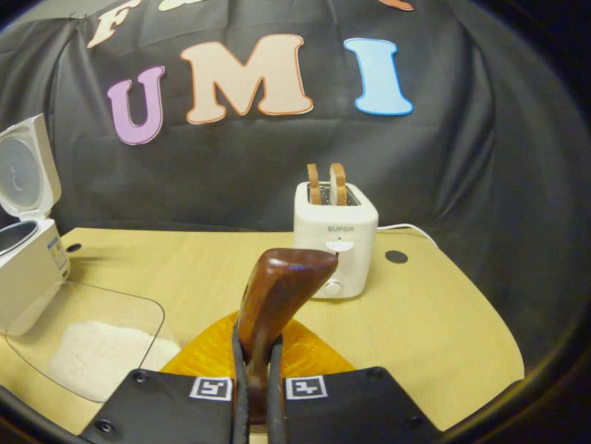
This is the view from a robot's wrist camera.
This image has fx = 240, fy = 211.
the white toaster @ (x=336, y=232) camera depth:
0.307 metres.
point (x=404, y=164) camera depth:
0.576 metres.
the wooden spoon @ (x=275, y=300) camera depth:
0.088 metres.
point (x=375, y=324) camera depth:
0.308 metres.
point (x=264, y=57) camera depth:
0.503 metres.
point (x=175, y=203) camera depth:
0.676 metres.
